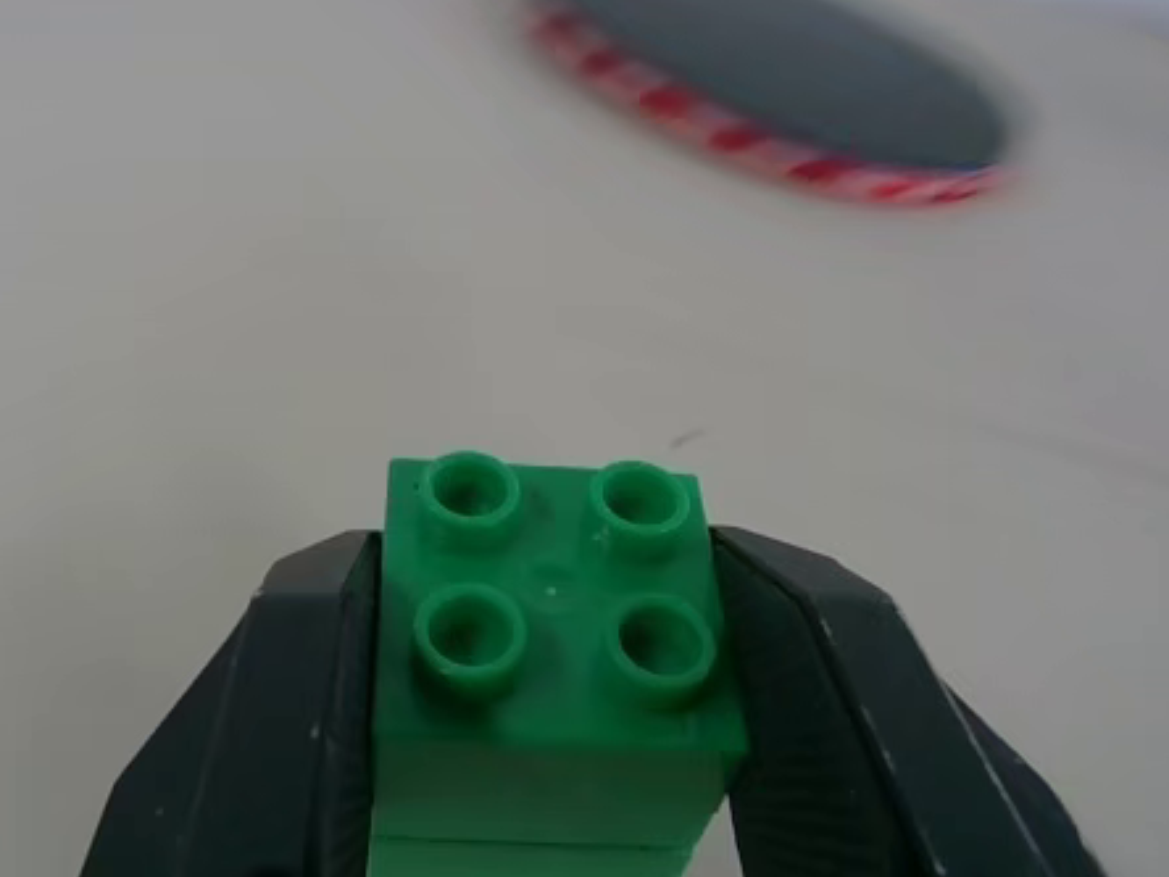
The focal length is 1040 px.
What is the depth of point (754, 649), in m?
0.083
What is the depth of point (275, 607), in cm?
7.6
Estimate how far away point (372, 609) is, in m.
0.088
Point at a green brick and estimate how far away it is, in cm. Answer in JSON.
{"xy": [559, 683], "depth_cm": 8.4}
